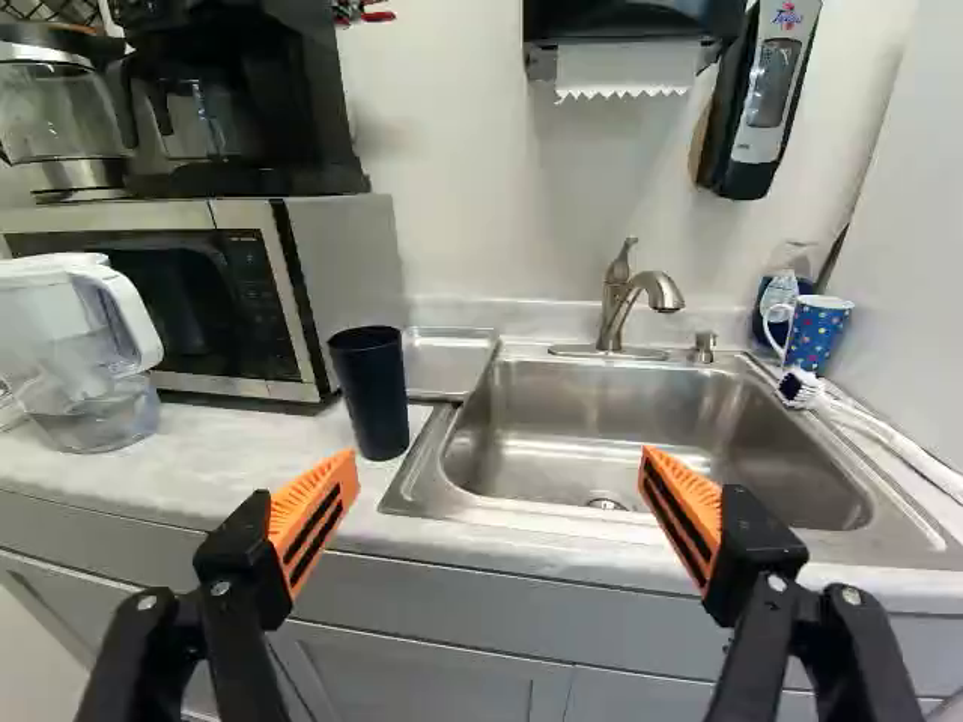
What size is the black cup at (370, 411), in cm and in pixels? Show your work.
True size: about 18.1 cm
Opposite edges: (363, 326), (375, 460)
Size in the image = sqrt((375 - 363)^2 + (460 - 326)^2) = 135 px
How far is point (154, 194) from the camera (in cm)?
50.6
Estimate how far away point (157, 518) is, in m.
0.425
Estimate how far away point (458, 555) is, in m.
0.380
